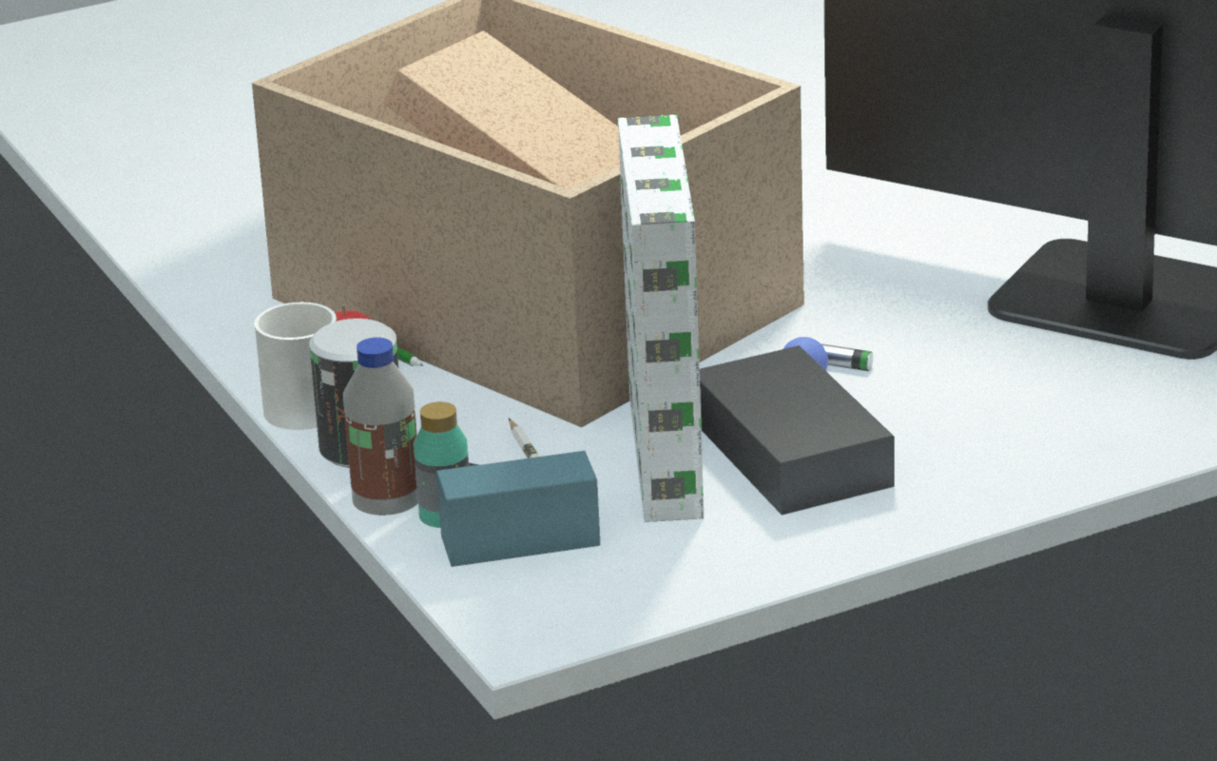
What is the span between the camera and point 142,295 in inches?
129.33

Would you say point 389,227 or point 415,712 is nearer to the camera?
point 389,227

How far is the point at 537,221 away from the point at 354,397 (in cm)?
23.2

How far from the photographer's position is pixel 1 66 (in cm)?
378.9

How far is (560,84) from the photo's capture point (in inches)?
130.16

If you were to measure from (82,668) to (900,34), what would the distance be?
4.385 feet

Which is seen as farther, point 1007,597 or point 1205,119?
point 1007,597

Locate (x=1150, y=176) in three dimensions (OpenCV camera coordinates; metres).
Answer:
(0.483, -0.182, 3.090)

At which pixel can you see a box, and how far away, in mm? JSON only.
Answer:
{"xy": [662, 318], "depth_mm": 2779}

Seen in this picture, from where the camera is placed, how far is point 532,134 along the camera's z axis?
3098 mm

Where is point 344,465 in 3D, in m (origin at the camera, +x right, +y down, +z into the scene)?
(-0.225, 0.073, 2.964)

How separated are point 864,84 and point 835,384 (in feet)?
1.258

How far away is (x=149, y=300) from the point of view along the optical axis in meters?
3.270

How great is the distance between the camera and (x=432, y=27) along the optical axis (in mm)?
3295

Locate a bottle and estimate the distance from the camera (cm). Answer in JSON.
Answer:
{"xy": [436, 455], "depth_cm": 284.1}

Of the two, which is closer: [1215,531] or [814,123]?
[814,123]

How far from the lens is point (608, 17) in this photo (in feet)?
12.601

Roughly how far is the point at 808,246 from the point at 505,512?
62.3 centimetres

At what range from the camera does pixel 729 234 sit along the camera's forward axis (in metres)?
3.089
